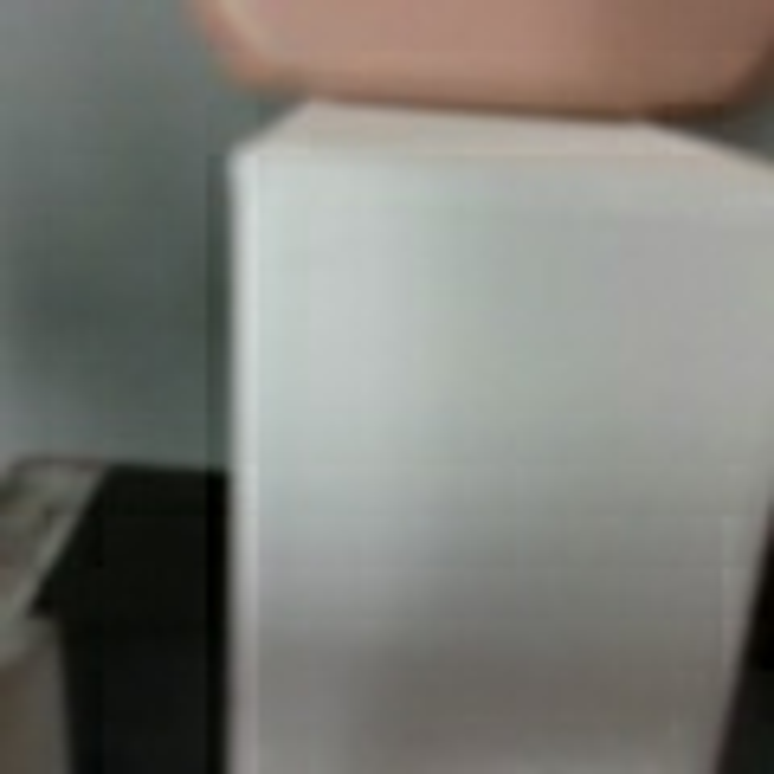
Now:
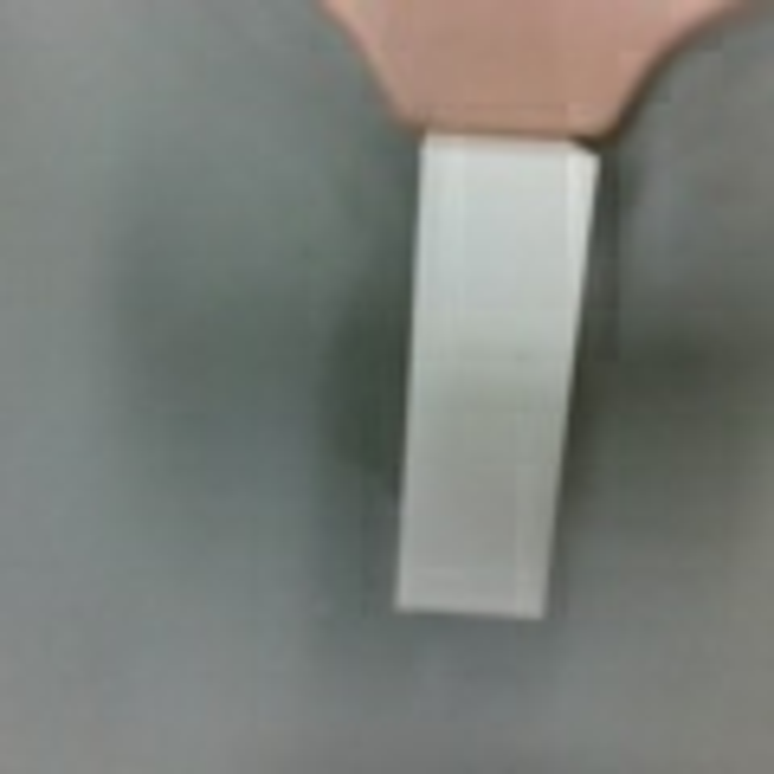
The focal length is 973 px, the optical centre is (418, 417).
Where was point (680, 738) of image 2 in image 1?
out of view
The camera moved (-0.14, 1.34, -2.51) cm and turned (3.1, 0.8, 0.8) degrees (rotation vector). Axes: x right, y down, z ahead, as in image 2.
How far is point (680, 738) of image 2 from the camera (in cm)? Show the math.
Match in image 1: out of view, so can't triangulate
Estimated depth ≈ 18.1 cm
